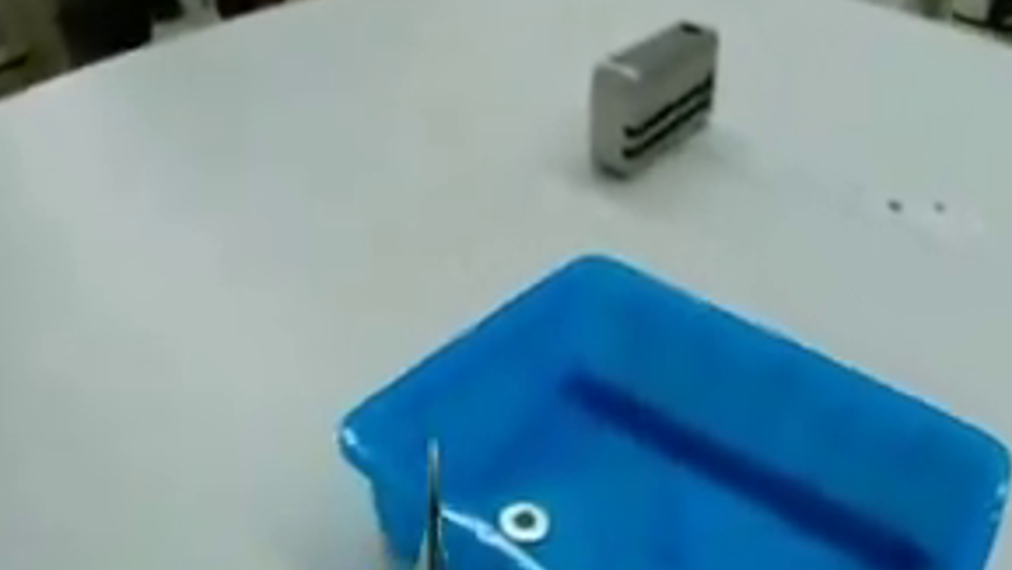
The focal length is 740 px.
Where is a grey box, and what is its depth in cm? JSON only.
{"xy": [649, 92], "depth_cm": 40.2}
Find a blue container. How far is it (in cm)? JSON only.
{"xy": [765, 505], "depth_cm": 21.8}
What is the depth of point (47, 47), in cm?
254.7
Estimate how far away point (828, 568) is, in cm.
19.4
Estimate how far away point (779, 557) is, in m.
0.200
